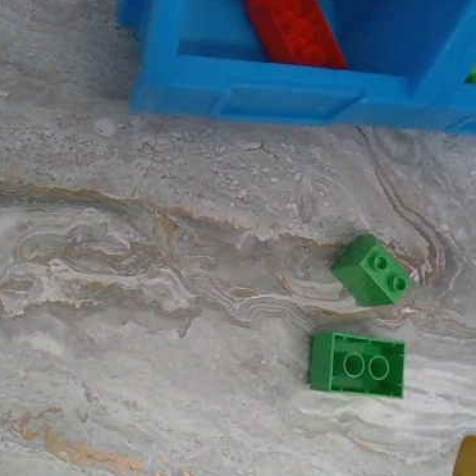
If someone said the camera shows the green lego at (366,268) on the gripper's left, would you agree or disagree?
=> disagree
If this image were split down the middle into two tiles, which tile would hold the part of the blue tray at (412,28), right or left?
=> right
